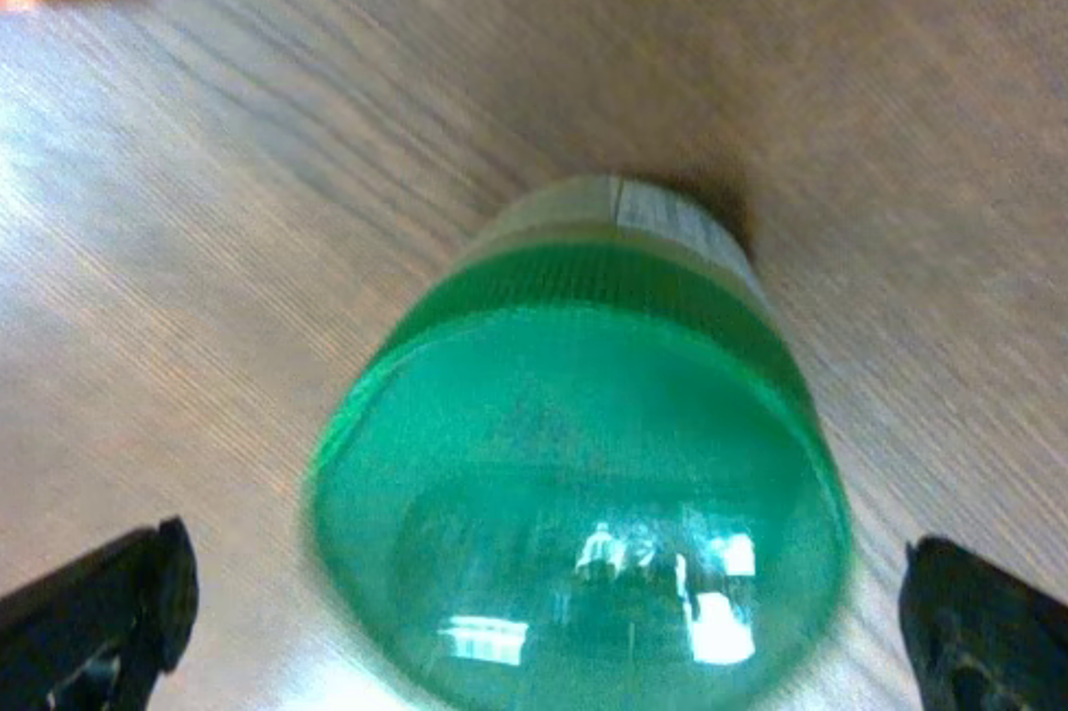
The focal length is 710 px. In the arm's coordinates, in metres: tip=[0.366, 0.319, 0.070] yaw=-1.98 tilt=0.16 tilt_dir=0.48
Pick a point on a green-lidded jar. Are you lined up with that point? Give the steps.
Green-lidded jar: at (596, 324)
Spot straight below the gripper: (572, 358)
Error right in the picture ≈ 0.007 m
Error up in the picture ≈ 0.034 m
Picture right, in the arm's axes = (cos(yaw), sin(yaw)) = (cos(-1.98), sin(-1.98)) = (-0.398, -0.917)
Picture up, in the arm's axes = (-sin(yaw), cos(yaw)) = (0.917, -0.398)
Move = error right × picture right + error up × picture up = 0.007 × (-0.398, -0.917) + 0.034 × (0.917, -0.398) = (0.028, -0.020) m
Target = tip + move = (0.366, 0.319) + (0.028, -0.020) = (0.394, 0.299) m
Length of the move = √(0.028² + (-0.020)²) = 0.034 m
Lined up (within 0.02 m)? 0.034 ≥ 0.02, so no
